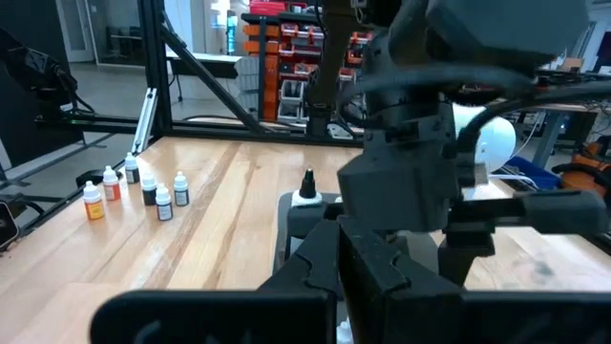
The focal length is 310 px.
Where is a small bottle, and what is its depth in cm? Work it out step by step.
Location: (92, 196)
Edges: (89, 180), (96, 219)
Size in the image = √((96 − 89)² + (219 − 180)²) = 40 px
Physical size ≈ 5.0 cm
Distance = focal length × physical size / size in the image = 310 × 5.0 / 40 = 38.8 cm
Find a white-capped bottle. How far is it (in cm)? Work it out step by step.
Location: (162, 194)
Edges: (161, 183), (165, 219)
Size in the image = √((165 − 161)² + (219 − 183)²) = 36 px
Physical size ≈ 4.7 cm
Distance = focal length × physical size / size in the image = 310 × 4.7 / 36 = 40.5 cm
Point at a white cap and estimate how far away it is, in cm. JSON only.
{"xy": [111, 180], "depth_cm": 42.7}
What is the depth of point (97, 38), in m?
4.33
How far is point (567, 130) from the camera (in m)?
3.30
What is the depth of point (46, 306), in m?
0.27
